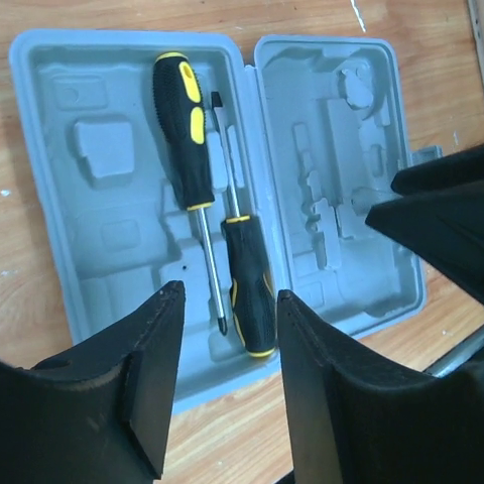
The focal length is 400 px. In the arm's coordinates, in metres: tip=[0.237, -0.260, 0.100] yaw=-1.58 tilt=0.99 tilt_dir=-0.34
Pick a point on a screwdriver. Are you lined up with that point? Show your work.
Screwdriver: pixel (252, 294)
Going straight down, the gripper lands at: (162, 281)
Gap right in the image ~ 0.047 m
Gap up in the image ~ -0.007 m
Image right, in the arm's axes = (cos(yaw), sin(yaw)) = (cos(-1.58), sin(-1.58)) = (-0.009, -1.000)
Image up, in the arm's axes = (-sin(yaw), cos(yaw)) = (1.000, -0.009)
Move = gap right * image right + gap up * image up = 0.047 * (-0.009, -1.000) + (-0.007) * (1.000, -0.009) = (-0.007, -0.047) m
Goal = tip + move = (0.237, -0.260) + (-0.007, -0.047) = (0.230, -0.307) m
Distance to move = sqrt((-0.007)**2 + (-0.047)**2) = 0.048 m
Lined up (within 0.02 m)? 0.048 >= 0.02, so no
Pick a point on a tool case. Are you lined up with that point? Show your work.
Tool case: pixel (318, 123)
Going straight down, the gripper lands at: (162, 281)
Gap right in the image ~ 0.102 m
Gap up in the image ~ 0.108 m
Image right, in the arm's axes = (cos(yaw), sin(yaw)) = (cos(-1.58), sin(-1.58)) = (-0.009, -1.000)
Image up, in the arm's axes = (-sin(yaw), cos(yaw)) = (1.000, -0.009)
Move = gap right * image right + gap up * image up = 0.102 * (-0.009, -1.000) + 0.108 * (1.000, -0.009) = (0.107, -0.103) m
Goal = tip + move = (0.237, -0.260) + (0.107, -0.103) = (0.344, -0.363) m
Distance to move = sqrt(0.107**2 + (-0.103)**2) = 0.149 m
Lined up (within 0.02 m)? 0.149 >= 0.02, so no
